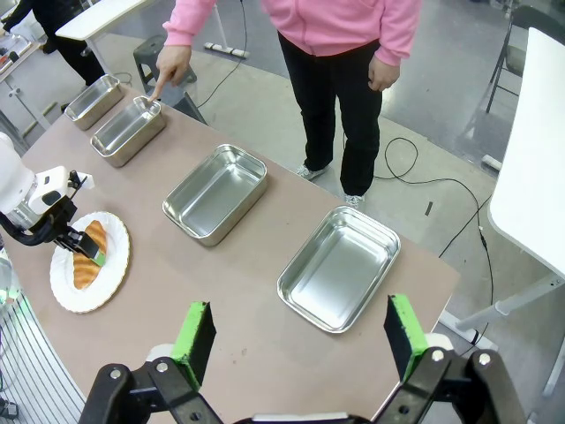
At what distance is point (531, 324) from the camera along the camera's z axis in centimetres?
111.5

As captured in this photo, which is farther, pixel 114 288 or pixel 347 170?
pixel 347 170

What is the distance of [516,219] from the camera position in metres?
0.51

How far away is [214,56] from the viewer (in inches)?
96.21

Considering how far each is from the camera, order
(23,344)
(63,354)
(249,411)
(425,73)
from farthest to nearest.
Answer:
(425,73)
(23,344)
(63,354)
(249,411)

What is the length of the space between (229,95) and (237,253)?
1875mm

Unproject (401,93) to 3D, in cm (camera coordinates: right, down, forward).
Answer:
(79.6, -84.3, 193.8)

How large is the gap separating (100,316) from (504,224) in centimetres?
79.7

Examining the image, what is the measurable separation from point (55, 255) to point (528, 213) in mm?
1018

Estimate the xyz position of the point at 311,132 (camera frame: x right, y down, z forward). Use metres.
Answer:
(0.122, -0.373, 1.356)

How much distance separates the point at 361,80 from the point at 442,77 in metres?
1.56

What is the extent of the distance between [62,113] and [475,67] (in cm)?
358.3

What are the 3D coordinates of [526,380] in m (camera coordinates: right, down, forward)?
(1.099, 0.731, 0.996)

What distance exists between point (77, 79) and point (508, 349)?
158.08 inches

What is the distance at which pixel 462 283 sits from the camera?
4.272 feet

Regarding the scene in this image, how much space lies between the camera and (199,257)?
559mm

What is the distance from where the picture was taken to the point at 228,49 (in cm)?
237.6

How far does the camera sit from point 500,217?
519 millimetres

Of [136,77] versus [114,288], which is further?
[136,77]

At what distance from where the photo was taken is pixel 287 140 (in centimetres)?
185.9

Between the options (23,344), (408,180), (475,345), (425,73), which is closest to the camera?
(23,344)

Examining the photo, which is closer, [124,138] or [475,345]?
[124,138]

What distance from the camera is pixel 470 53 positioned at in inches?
83.15
